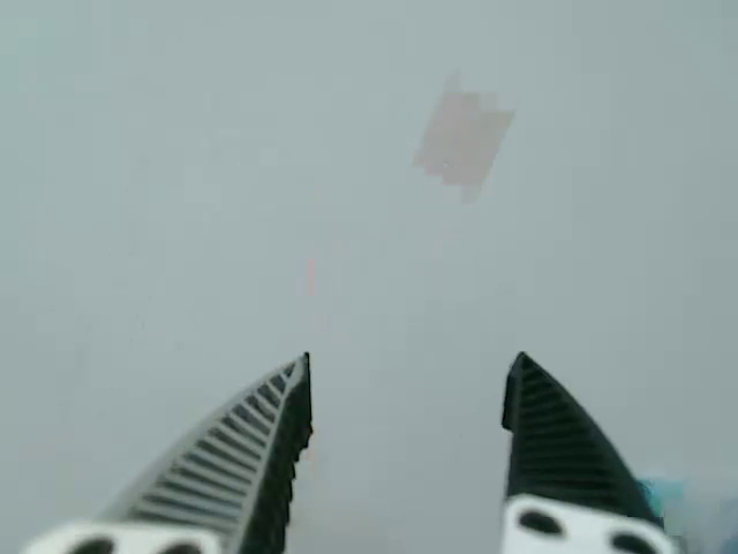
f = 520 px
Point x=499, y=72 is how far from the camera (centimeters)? About 36.1 cm from the camera.
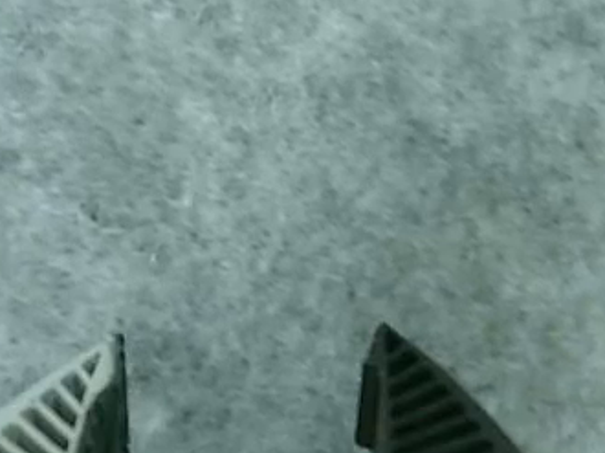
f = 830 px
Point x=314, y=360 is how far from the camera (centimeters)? About 13.6 cm from the camera.
